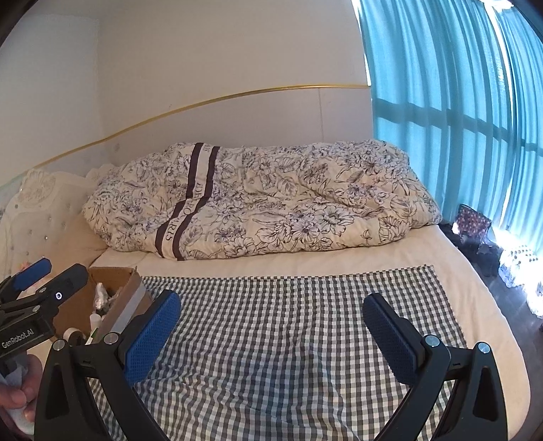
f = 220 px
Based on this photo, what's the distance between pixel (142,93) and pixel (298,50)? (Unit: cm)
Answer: 114.5 centimetres.
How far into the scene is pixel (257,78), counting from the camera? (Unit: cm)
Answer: 114.1 centimetres.
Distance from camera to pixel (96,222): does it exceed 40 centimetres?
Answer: Yes.
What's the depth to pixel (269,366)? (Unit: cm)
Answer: 35.7 centimetres.
